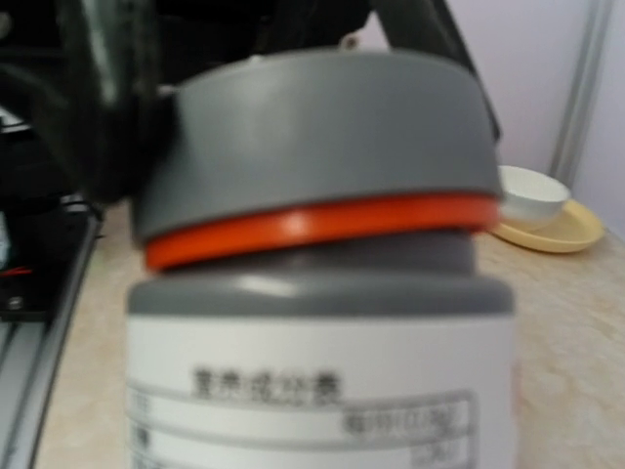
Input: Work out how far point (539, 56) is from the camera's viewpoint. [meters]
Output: 0.727 meters
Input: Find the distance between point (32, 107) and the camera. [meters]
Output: 0.074 meters
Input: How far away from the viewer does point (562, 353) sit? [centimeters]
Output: 42.5 centimeters
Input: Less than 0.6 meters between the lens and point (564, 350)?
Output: Yes
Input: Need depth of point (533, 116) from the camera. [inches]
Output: 30.6 inches
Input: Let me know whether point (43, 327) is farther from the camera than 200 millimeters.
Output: Yes
